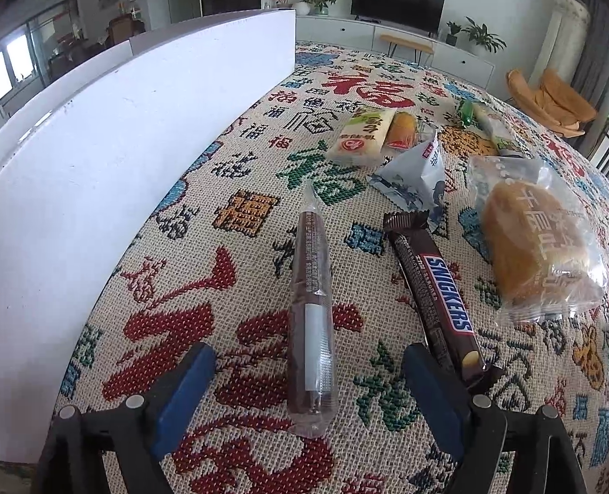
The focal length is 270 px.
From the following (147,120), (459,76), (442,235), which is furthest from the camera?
(459,76)

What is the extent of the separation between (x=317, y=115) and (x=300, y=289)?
0.626ft

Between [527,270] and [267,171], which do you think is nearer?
[527,270]

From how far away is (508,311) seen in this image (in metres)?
0.124

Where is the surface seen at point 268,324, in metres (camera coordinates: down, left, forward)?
(0.036, 0.017, 0.120)

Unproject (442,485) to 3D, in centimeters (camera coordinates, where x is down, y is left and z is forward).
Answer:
(10.6, -6.4, 7.2)

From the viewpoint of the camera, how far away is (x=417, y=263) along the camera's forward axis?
0.410 ft

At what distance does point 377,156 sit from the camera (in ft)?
0.569

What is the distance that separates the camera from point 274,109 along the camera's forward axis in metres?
0.243

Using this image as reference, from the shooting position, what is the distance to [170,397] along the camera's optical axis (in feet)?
0.219

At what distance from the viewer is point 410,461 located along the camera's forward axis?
0.082 meters

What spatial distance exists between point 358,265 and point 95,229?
0.475 feet

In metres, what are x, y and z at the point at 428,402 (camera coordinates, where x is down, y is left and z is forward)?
(0.054, -0.044, 0.076)

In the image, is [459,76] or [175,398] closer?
[175,398]

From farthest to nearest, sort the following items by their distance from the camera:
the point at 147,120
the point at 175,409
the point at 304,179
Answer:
the point at 304,179 > the point at 147,120 > the point at 175,409

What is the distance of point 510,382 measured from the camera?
0.100 metres

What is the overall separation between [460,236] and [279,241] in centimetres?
11.7

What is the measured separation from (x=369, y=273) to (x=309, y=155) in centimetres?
10.7

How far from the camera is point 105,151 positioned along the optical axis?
0.104 meters

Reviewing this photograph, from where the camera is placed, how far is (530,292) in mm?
105

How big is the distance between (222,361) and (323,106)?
246 millimetres

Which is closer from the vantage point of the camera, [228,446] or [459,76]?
[228,446]

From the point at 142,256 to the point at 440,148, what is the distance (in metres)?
0.257
